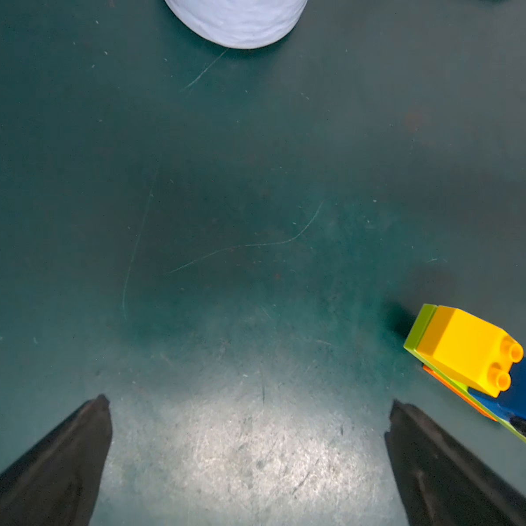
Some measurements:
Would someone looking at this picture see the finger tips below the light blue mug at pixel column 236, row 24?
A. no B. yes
B. yes
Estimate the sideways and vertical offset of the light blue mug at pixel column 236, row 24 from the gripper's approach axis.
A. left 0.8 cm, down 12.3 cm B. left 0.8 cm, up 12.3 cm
B. left 0.8 cm, up 12.3 cm
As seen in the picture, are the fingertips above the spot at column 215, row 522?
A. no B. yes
B. yes
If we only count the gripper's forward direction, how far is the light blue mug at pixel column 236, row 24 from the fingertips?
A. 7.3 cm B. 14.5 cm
B. 14.5 cm
